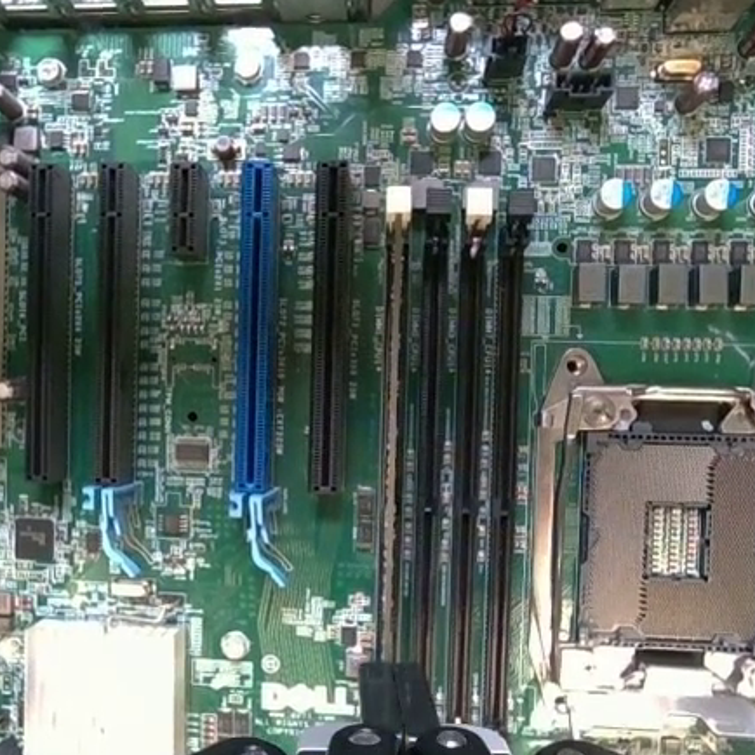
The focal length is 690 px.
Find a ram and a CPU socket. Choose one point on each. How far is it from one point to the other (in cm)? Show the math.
Ram: at (394, 437), depth ≈ 19.1 cm
CPU socket: at (681, 522), depth ≈ 18.7 cm
Offset across the image ≈ 8.2 cm
Depth offset = 19.1 - 18.7 = 0.4 cm
Distance = √(offset across the image² + depth offset²) = √(8.2² + 0.4²) = 8.2 cm
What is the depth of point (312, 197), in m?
0.195
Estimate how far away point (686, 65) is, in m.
0.181
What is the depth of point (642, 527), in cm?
18.7
